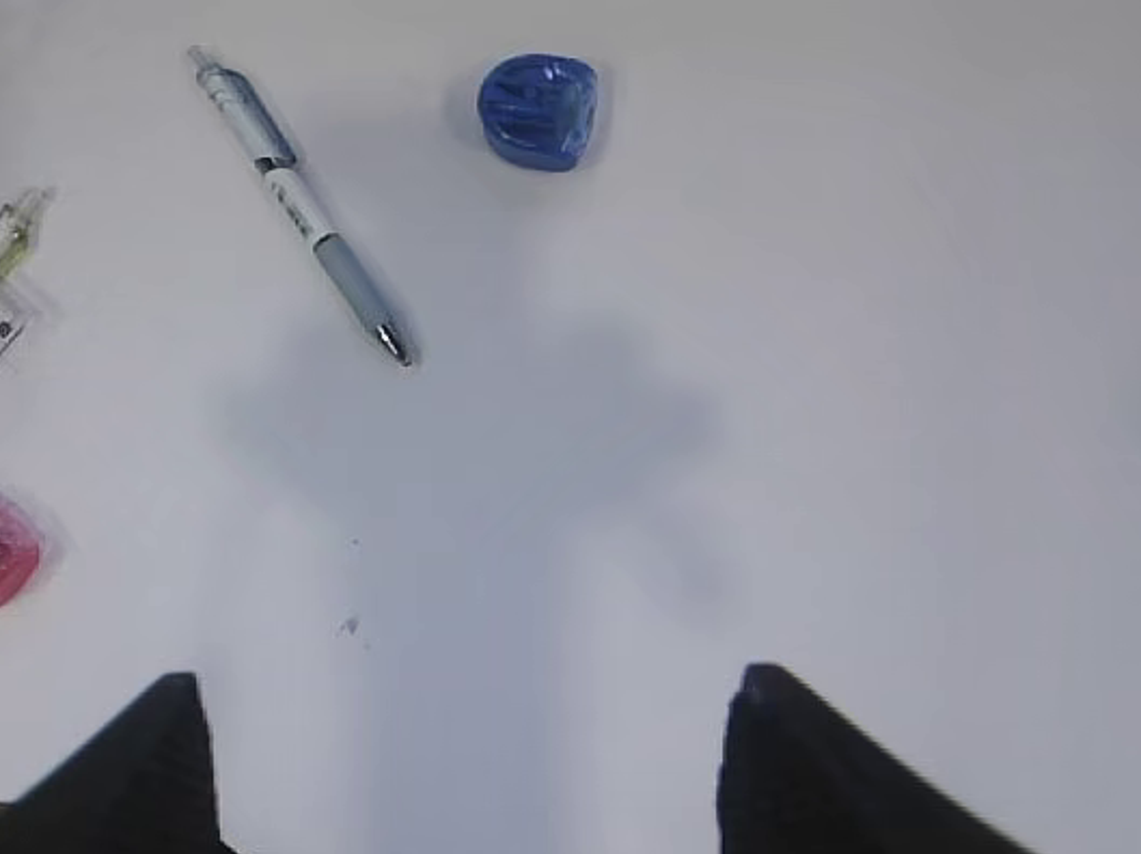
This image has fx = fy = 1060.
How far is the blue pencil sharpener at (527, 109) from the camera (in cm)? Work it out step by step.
Physical size ~ 4.2 cm
Edge pixels: (477, 103), (595, 118)
Apparent size = sqrt((595 - 477)**2 + (118 - 103)**2) = 119 px
Distance from the camera = focal length * physical size / apparent size = 1060 * 4.2 / 119 = 37.4 cm
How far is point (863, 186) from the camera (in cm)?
37.0
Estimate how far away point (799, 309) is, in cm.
36.8
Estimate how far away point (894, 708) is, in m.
0.348
